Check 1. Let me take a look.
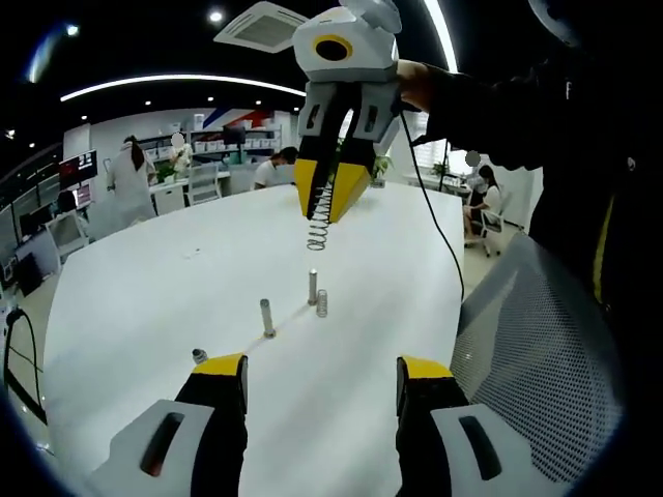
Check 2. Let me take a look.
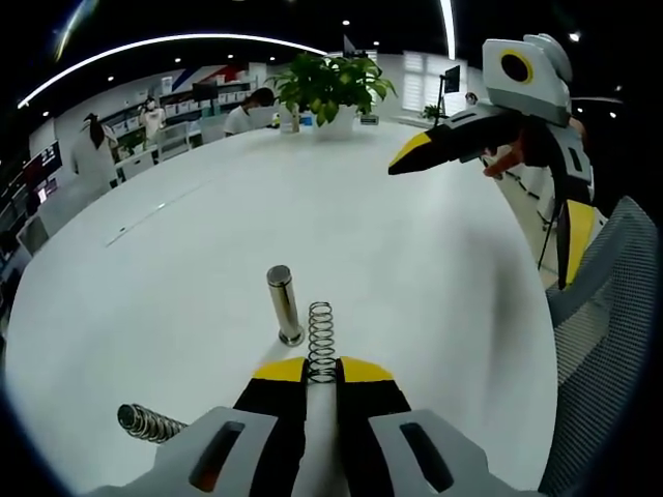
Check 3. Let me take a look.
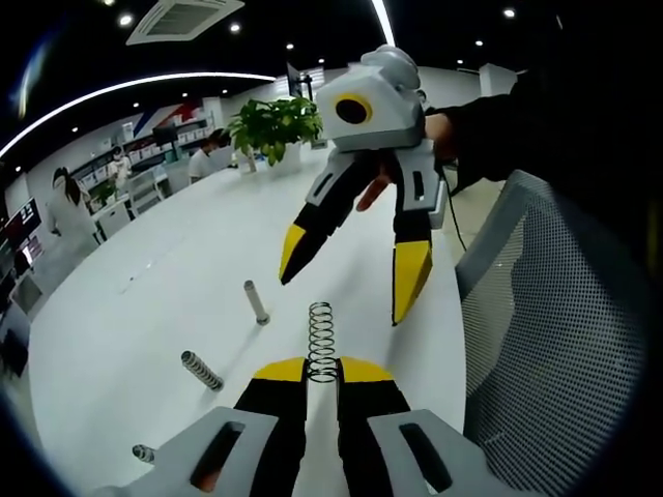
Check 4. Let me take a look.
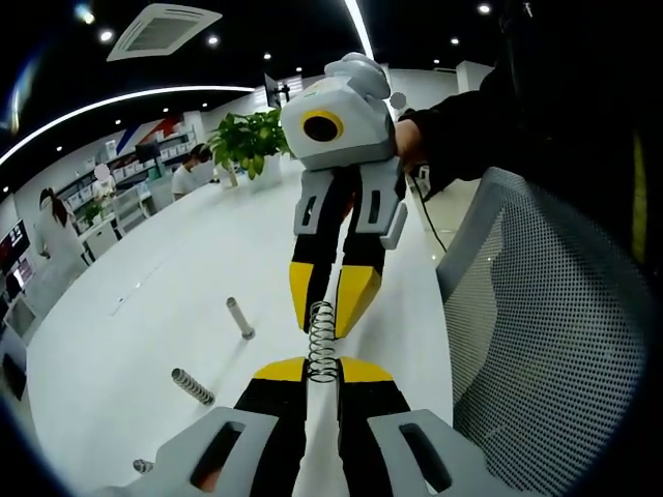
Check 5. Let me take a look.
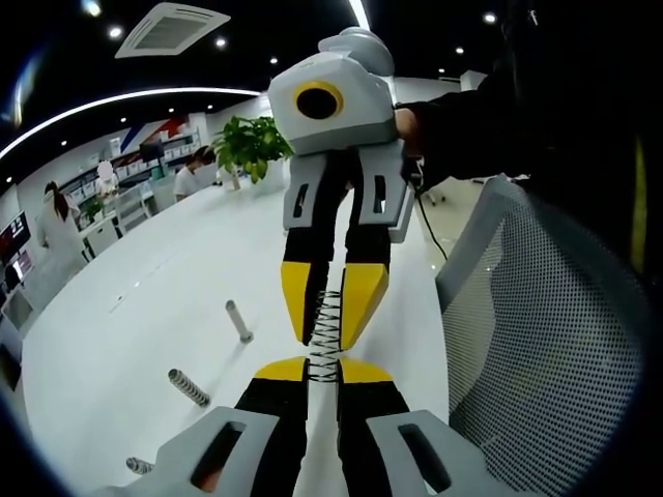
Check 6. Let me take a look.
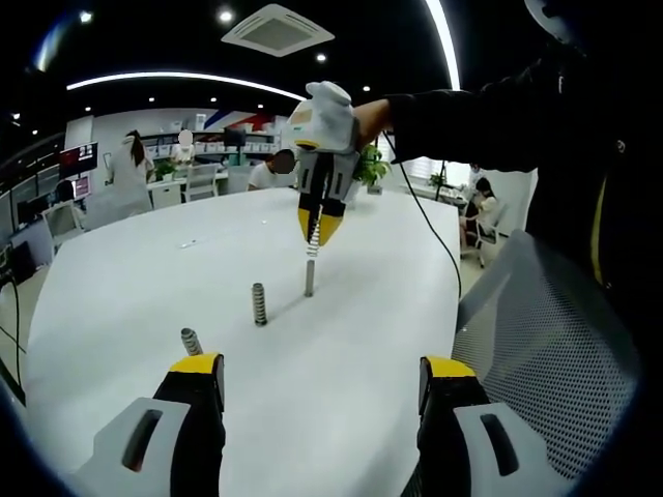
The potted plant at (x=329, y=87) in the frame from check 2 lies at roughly 0.509 m from the camera.
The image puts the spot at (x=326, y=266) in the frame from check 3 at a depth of 0.314 m.
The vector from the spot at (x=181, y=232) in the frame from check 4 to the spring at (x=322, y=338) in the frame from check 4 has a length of 0.639 m.
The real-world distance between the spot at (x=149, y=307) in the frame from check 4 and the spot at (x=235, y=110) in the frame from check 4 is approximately 6.771 m.
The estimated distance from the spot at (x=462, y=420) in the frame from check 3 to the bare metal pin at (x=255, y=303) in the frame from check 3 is 0.236 m.
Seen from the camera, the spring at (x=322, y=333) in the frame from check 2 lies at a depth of 0.138 m.
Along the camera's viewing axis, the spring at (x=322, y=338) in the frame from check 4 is 0.130 m out.
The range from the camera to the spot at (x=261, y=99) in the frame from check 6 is 4.799 m.
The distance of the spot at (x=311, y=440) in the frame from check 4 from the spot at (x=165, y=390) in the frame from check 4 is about 0.179 m.
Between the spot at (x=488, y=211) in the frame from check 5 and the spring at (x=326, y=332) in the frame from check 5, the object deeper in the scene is the spot at (x=488, y=211) in the frame from check 5.
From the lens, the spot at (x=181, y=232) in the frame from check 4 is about 0.570 m away.
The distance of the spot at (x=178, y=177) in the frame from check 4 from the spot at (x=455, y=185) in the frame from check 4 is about 3.609 m.
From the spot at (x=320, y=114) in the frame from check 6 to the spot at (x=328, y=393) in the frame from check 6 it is 0.275 m.
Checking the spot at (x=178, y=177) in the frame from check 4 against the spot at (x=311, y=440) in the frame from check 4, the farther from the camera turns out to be the spot at (x=178, y=177) in the frame from check 4.
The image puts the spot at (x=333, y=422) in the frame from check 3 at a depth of 0.143 m.
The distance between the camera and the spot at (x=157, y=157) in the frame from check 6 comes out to 3.626 m.
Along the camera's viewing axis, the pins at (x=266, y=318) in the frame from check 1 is 0.258 m out.
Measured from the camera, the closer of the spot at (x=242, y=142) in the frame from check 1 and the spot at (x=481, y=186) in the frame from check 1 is the spot at (x=481, y=186) in the frame from check 1.
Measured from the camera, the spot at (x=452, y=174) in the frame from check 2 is 0.423 m away.
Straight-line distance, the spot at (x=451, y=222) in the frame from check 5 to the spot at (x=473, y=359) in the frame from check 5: 2.387 m.
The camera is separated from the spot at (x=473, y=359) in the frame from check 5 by 0.174 m.
